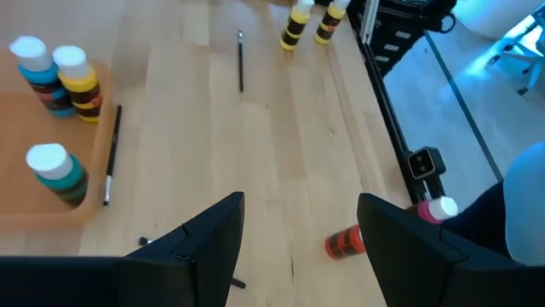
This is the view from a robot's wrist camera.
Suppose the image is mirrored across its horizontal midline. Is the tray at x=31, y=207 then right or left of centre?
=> left
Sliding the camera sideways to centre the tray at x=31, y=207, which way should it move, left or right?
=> left
